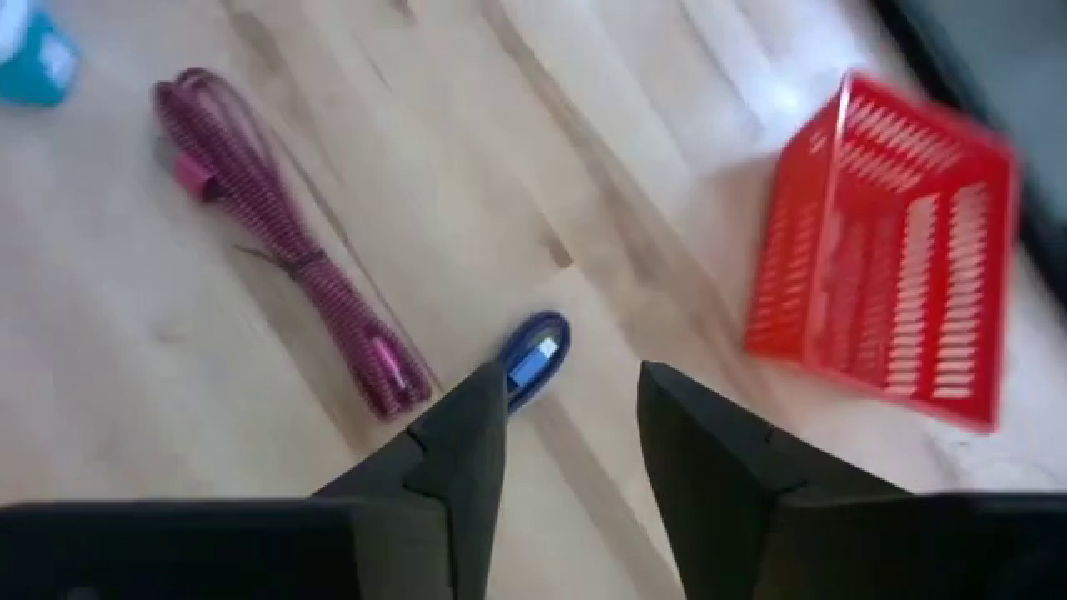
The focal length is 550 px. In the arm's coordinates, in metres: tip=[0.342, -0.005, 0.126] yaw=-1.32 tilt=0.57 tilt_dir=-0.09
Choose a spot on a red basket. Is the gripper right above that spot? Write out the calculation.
Red basket: pixel (891, 224)
Going straight down, the gripper lands at: (490, 389)
Offset right in the picture ≈ 0.241 m
Offset up in the picture ≈ 0.097 m
Picture right, in the arm's axes = (cos(yaw), sin(yaw)) = (cos(-1.32), sin(-1.32)) = (0.248, -0.969)
Picture up, in the arm's axes = (-sin(yaw), cos(yaw)) = (0.969, 0.248)
Move = offset right * picture right + offset up * picture up = 0.241 * (0.248, -0.969) + 0.097 * (0.969, 0.248) = (0.154, -0.209) m
Goal = tip + move = (0.342, -0.005) + (0.154, -0.209) = (0.496, -0.214) m
Distance to move = sqrt(0.154^2 + (-0.209)^2) = 0.260 m
Lined up (within 0.02 m)? 0.260 >= 0.02, so no
